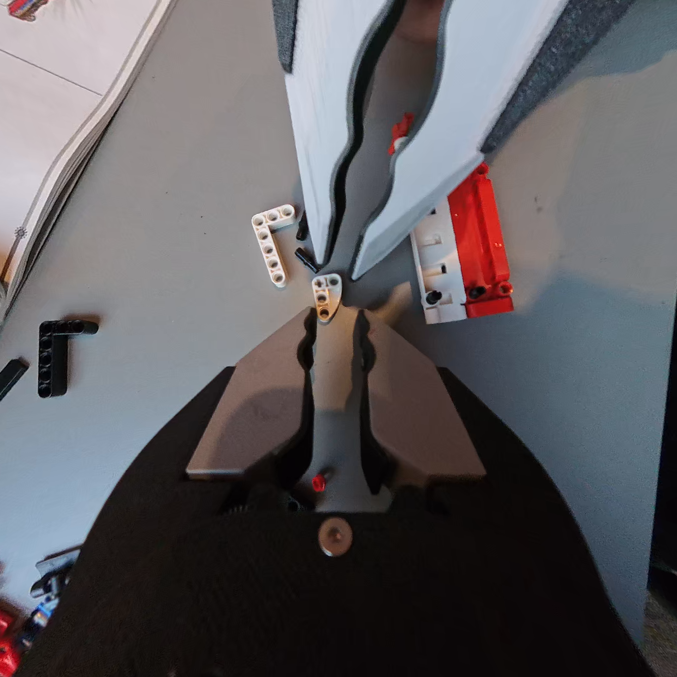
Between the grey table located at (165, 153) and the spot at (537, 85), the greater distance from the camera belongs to the grey table located at (165, 153).
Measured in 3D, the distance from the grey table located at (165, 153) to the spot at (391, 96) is 5.2 in.
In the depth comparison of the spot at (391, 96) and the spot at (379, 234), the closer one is the spot at (379, 234).
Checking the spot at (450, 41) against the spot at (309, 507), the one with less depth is the spot at (450, 41).
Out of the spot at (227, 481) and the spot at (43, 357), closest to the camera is the spot at (227, 481).
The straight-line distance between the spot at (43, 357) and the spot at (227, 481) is 6.0 in.
